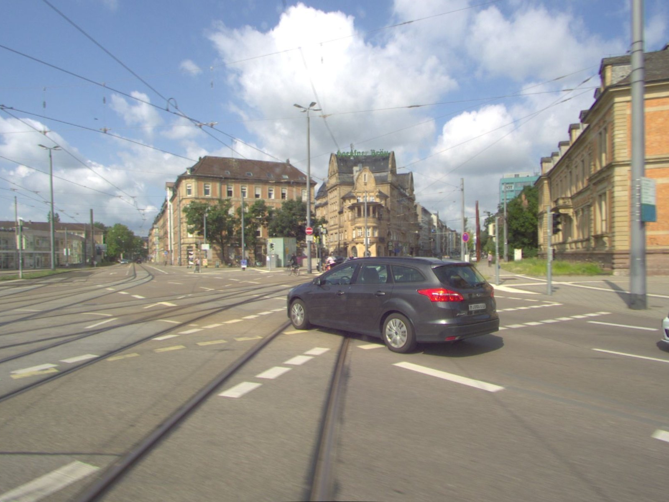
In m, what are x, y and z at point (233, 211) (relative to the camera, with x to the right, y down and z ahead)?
(-18.76, -7.10, 75.58)

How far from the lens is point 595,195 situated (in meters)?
28.7

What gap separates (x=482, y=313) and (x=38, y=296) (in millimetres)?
18003

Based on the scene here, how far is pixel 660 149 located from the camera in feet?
79.3

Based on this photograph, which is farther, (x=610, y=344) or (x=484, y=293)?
(x=610, y=344)

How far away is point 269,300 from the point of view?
13844 millimetres

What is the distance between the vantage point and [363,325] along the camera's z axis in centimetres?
680

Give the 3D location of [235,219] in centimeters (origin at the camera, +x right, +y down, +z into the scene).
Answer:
(-1616, -482, 6654)

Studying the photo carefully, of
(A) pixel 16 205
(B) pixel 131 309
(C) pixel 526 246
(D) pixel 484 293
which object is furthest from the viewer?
(A) pixel 16 205

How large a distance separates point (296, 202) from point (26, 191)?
4623cm

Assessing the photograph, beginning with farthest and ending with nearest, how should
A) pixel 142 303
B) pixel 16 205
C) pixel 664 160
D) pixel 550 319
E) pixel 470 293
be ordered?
pixel 16 205 → pixel 664 160 → pixel 142 303 → pixel 550 319 → pixel 470 293

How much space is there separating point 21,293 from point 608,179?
105 feet

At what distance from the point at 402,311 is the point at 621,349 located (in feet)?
13.0

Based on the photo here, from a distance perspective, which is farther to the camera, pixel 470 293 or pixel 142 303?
pixel 142 303

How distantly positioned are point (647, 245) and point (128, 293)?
2807 centimetres

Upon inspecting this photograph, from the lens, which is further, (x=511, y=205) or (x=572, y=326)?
(x=511, y=205)

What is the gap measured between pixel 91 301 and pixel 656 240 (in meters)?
29.1

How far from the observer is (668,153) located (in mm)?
23965

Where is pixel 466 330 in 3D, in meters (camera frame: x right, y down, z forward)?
(1.97, 1.14, 6.11)

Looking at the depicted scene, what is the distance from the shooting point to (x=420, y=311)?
19.5 feet

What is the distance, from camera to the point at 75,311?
11.8 m

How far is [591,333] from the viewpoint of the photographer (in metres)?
8.38

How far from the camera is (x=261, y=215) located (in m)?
72.4
